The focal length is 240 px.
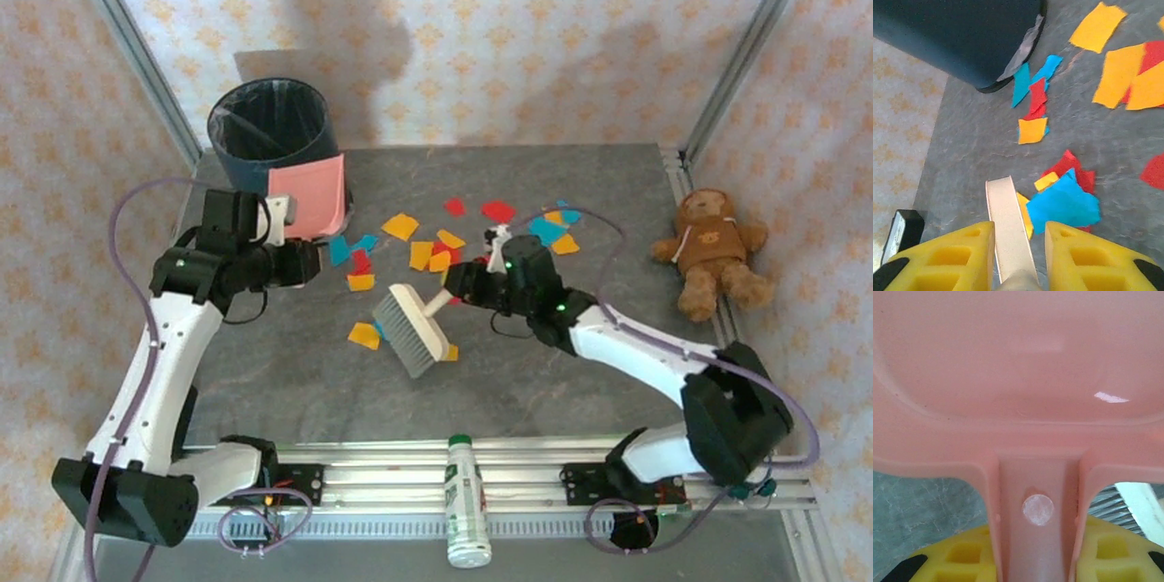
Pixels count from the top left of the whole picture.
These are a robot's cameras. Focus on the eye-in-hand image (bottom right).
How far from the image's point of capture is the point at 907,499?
0.298 m

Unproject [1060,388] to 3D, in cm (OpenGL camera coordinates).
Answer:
(1.4, 1.6, -7.9)

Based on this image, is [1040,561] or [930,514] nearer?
[1040,561]

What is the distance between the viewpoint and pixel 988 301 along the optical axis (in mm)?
76

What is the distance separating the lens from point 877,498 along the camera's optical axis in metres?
0.290

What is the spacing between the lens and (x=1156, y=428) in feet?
0.237

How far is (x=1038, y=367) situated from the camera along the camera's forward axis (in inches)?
3.08

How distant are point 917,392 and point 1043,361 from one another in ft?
0.145

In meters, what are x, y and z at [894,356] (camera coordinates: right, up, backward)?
(-0.042, 0.027, -0.083)

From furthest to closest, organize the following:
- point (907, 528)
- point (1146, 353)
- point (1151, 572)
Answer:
point (907, 528), point (1146, 353), point (1151, 572)

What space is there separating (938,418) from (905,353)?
0.079ft

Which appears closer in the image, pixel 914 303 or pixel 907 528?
pixel 914 303

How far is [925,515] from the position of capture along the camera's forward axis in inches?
11.78

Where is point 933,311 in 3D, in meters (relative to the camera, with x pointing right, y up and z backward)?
(-0.027, 0.040, -0.078)

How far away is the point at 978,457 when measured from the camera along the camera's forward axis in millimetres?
59

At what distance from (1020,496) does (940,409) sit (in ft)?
0.138

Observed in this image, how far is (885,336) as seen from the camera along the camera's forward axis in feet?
0.266

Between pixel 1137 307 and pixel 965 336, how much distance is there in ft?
0.180

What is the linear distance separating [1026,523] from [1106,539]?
0.025 m

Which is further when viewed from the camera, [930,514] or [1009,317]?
[930,514]

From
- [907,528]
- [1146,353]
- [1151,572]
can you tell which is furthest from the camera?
[907,528]

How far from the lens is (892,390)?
0.084 meters

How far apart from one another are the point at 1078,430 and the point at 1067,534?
1.23 inches
